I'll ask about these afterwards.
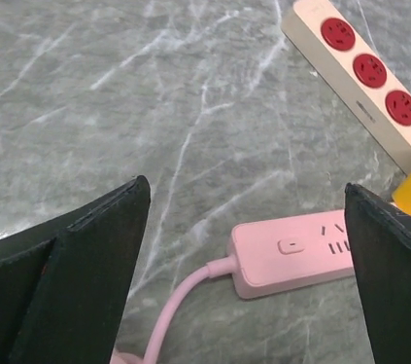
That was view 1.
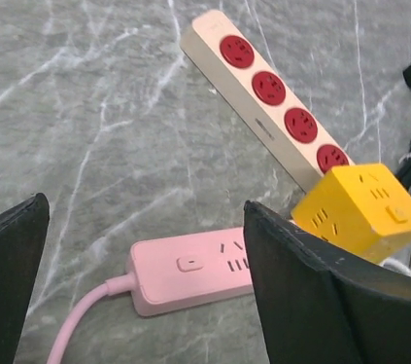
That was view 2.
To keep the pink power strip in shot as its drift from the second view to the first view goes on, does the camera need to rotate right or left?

Right.

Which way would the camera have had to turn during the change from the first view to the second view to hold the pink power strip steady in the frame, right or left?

Left.

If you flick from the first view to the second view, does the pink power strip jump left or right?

Left.

